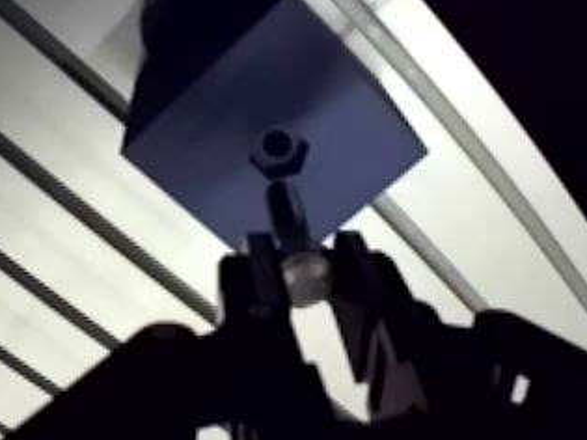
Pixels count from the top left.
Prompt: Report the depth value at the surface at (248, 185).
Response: 24.0 cm

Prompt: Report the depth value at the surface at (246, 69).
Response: 21.9 cm

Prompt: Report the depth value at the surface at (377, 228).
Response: 34.1 cm

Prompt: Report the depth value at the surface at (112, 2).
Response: 27.1 cm

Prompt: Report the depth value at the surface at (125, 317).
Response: 35.0 cm

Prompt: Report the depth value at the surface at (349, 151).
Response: 23.9 cm

